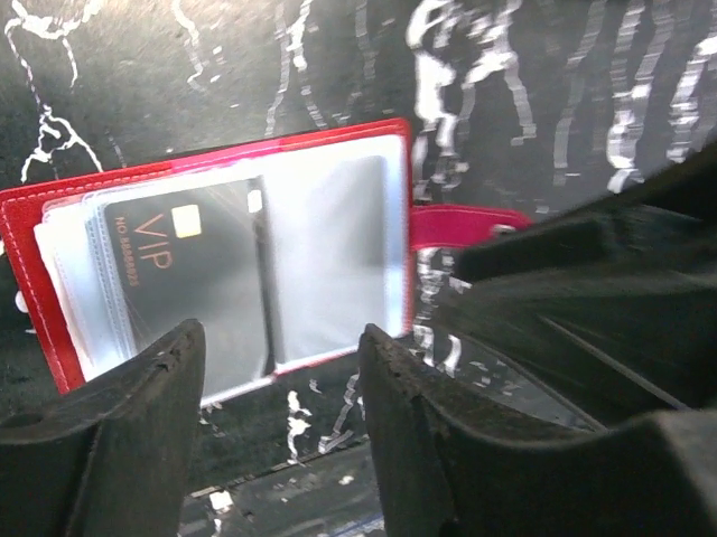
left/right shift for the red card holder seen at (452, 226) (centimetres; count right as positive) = 8.1
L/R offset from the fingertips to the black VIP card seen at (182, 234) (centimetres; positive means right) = -3.5
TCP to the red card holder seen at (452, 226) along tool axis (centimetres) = 8.4
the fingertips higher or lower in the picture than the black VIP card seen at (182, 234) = lower
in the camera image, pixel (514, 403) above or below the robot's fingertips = below
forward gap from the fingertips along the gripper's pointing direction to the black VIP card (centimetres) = 4.0
